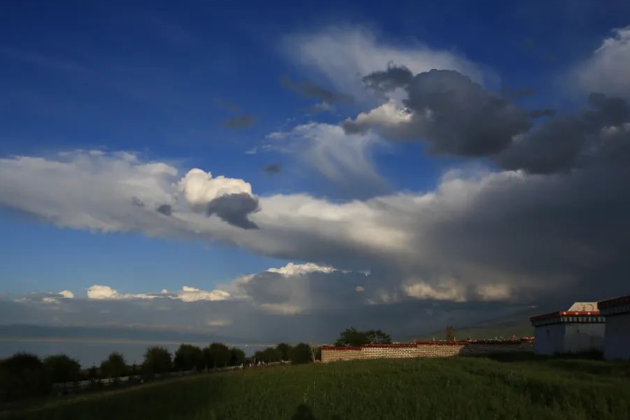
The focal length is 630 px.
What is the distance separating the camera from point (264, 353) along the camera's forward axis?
6687 centimetres

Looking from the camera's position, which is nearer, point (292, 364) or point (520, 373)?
point (520, 373)

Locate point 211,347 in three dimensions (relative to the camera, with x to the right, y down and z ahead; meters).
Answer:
(-10.17, 13.63, 62.82)

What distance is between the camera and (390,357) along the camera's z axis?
48259mm

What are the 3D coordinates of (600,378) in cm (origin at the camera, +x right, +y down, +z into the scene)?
(977, 579, 2167)

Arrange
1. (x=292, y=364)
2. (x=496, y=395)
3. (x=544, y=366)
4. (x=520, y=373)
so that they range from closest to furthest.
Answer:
(x=496, y=395), (x=520, y=373), (x=544, y=366), (x=292, y=364)

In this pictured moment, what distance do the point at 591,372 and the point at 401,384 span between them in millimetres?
9400

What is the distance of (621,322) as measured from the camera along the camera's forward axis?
33087 mm

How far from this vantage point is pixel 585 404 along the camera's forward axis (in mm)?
15890

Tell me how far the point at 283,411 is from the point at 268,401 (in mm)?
2249

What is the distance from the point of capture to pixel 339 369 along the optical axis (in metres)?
31.3

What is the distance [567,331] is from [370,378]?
24651 mm

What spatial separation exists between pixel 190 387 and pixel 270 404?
310 inches

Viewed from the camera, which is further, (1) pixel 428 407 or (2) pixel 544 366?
(2) pixel 544 366

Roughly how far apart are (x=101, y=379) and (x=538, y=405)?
128ft

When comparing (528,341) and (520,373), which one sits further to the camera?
(528,341)

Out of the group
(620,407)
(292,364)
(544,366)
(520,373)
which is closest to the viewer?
(620,407)

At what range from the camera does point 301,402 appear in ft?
59.4

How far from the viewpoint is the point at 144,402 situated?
2060 cm

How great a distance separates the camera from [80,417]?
697 inches

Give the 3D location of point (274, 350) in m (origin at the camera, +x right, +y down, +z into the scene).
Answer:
(-4.30, 15.01, 67.73)

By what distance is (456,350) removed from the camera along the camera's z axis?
52.2 meters

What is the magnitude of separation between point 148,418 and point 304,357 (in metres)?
40.2
